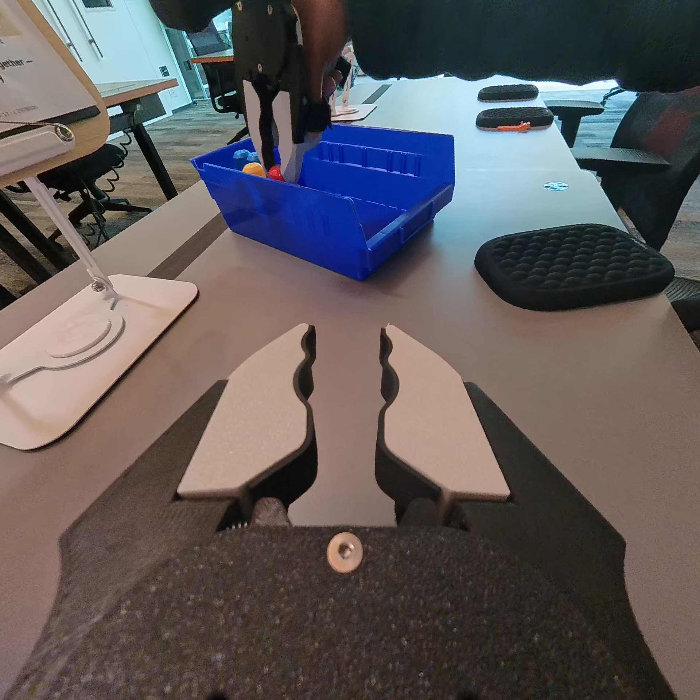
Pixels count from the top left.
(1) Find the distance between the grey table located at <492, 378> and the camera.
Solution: 25.2cm
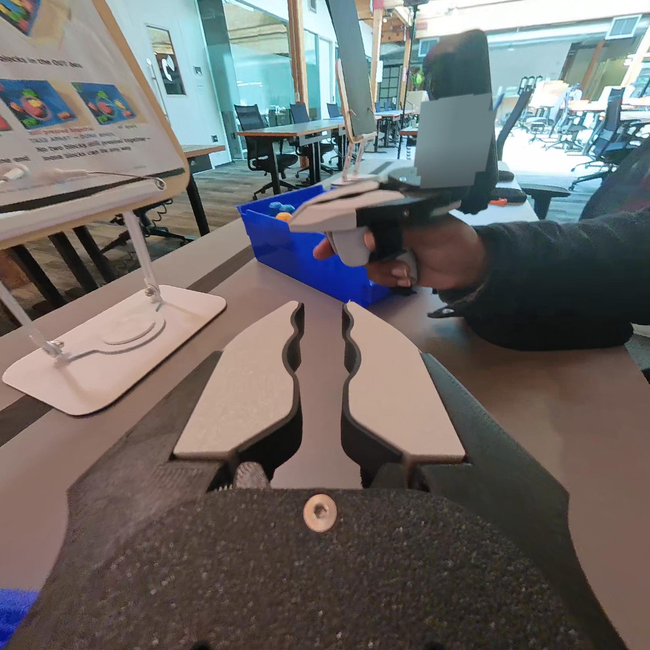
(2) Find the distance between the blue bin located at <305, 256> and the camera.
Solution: 41.6cm
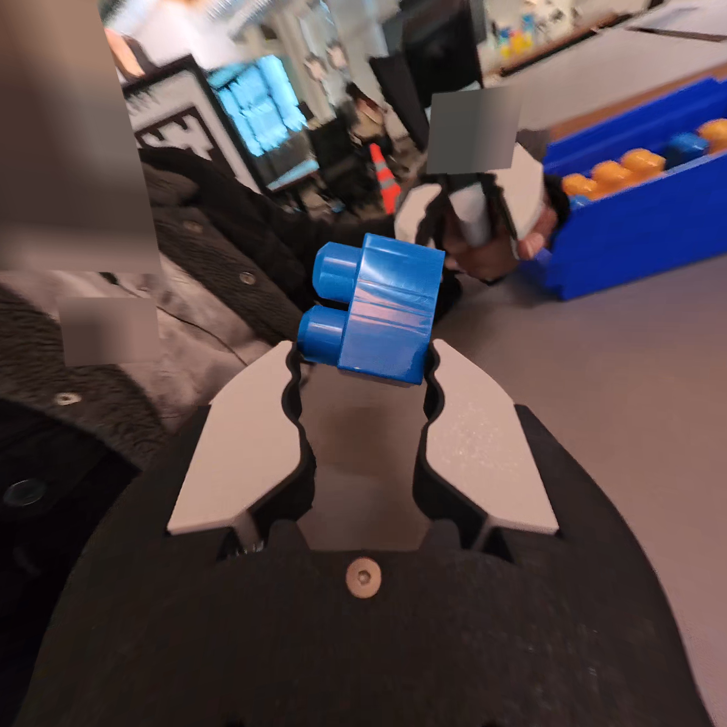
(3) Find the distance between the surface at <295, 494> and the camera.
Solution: 7.1cm
